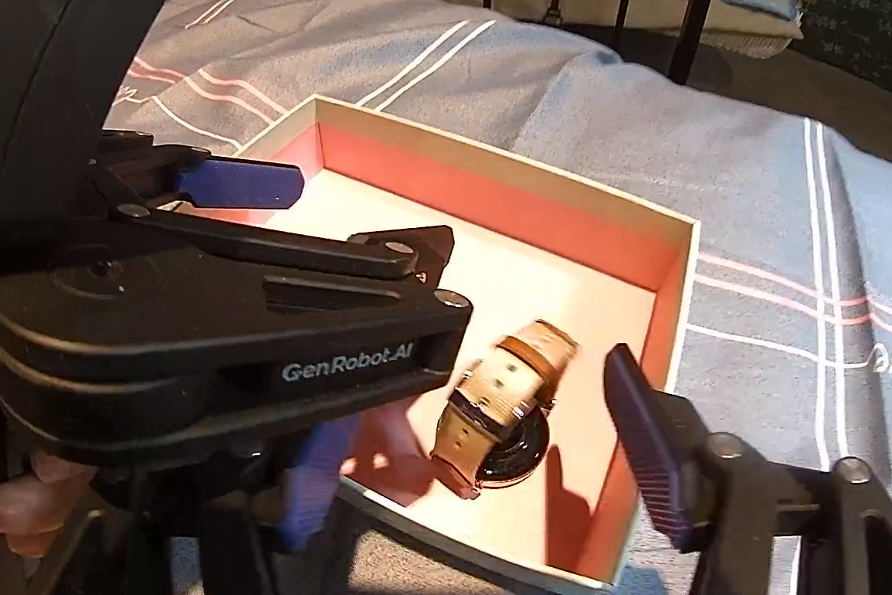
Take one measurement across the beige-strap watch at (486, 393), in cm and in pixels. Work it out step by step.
Actual size ≈ 2.1 cm
Edge pixels: (464, 375), (522, 423)
Size in the image = sqrt((522 - 464)^2 + (423 - 375)^2) = 75 px
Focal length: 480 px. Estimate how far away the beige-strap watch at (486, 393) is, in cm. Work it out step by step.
Depth = focal length * actual size / size in the image = 480 * 2.1 / 75 = 13.4 cm
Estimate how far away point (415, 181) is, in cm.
23.8
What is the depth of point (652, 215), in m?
0.193
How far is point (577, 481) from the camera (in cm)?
15.6
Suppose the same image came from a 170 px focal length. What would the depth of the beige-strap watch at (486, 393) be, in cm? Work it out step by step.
Depth = focal length * actual size / size in the image = 170 * 2.1 / 75 = 4.8 cm
